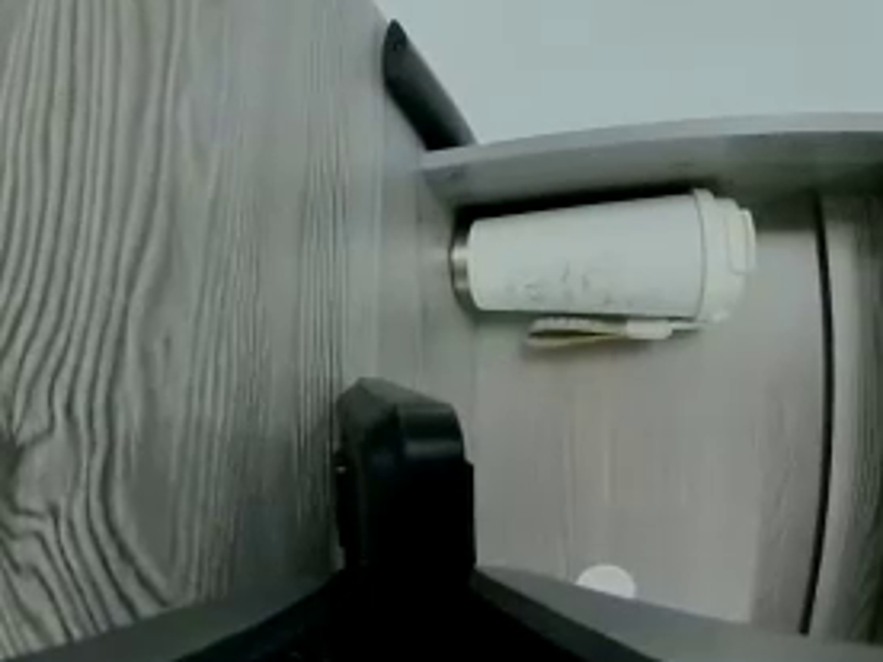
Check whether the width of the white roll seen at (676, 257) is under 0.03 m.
No
